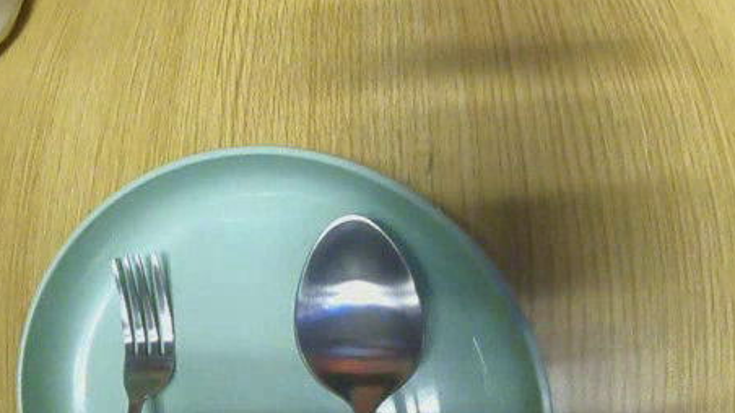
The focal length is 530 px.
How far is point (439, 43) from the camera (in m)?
0.220
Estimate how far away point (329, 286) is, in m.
0.173
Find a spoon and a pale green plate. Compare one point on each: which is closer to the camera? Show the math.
Spoon: pixel (358, 293), depth ~ 17.1 cm
Pale green plate: pixel (234, 208), depth ~ 20.8 cm
Depths: 17.1 < 20.8
Closer to the camera: spoon
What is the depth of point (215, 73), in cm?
24.4
